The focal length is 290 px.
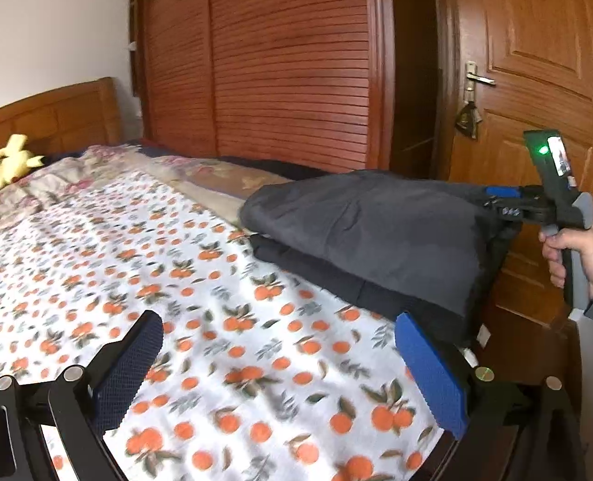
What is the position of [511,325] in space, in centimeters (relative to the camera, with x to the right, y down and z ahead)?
(104.9, 41.4, 104.4)

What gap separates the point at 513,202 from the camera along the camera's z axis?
0.249 m

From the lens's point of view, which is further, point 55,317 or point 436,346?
point 55,317

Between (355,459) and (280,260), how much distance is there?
0.307m

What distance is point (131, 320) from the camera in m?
0.367

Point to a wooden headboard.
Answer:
(25, 125)

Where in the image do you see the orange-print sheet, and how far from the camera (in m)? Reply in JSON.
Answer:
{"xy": [188, 339], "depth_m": 0.348}

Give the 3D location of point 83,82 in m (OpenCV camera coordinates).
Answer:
(-1.411, -1.060, 1.292)

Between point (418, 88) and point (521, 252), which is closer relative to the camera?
point (418, 88)

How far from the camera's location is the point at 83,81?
4.233 ft

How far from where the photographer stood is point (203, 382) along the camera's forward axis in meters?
0.277

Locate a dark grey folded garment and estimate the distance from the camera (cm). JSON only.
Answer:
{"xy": [374, 232], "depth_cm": 30.3}

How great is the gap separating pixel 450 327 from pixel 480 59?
1.080 metres

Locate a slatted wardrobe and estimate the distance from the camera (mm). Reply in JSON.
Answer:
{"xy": [281, 51], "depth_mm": 717}

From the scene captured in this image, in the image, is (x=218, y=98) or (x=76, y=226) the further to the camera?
(x=218, y=98)

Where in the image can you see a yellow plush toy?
(9, 163)

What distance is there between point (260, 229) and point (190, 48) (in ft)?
3.449

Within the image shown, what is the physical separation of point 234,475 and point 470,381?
0.745 feet

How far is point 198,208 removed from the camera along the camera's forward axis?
0.641 m

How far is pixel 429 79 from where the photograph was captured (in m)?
0.798

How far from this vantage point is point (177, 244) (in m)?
0.546

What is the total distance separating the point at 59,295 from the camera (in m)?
0.398

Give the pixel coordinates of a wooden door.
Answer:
(536,82)
